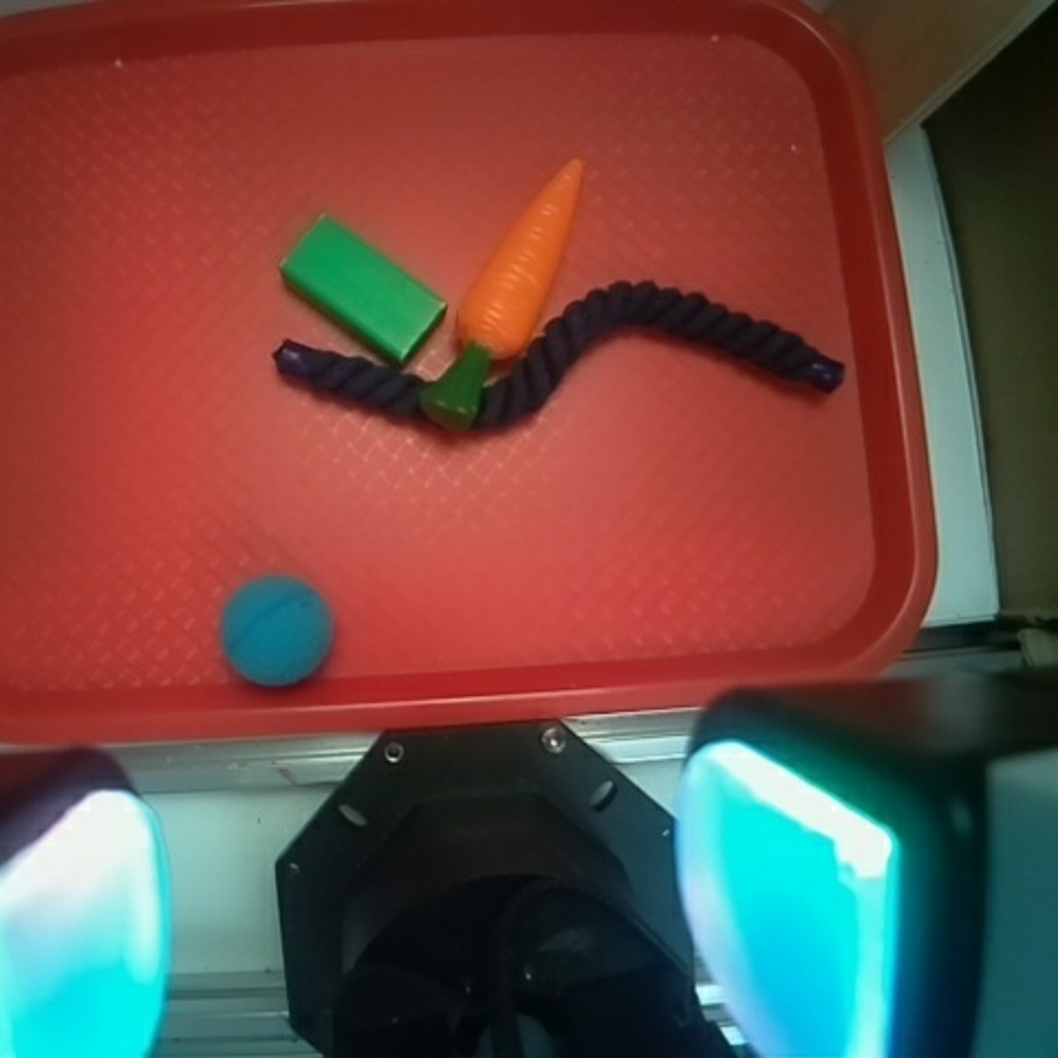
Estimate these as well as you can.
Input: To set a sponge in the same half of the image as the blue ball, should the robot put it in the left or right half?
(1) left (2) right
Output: 1
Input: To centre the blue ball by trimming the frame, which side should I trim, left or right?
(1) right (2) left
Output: 1
